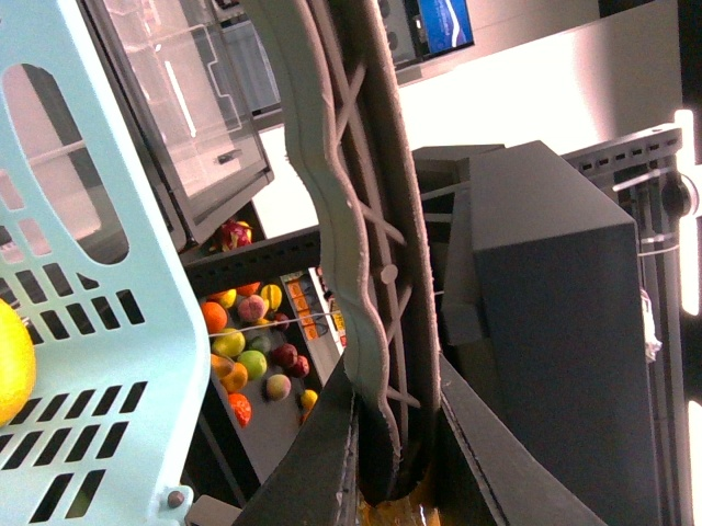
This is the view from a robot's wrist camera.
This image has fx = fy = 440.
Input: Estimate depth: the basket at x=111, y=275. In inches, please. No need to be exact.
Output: roughly 10 in
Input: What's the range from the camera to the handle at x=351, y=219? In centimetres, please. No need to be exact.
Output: roughly 7 cm
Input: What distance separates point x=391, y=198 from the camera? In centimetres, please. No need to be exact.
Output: roughly 7 cm
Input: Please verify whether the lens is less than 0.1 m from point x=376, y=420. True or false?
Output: true
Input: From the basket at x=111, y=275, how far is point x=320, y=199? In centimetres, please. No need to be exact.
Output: roughly 22 cm
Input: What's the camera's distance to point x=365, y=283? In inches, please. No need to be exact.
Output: roughly 3 in
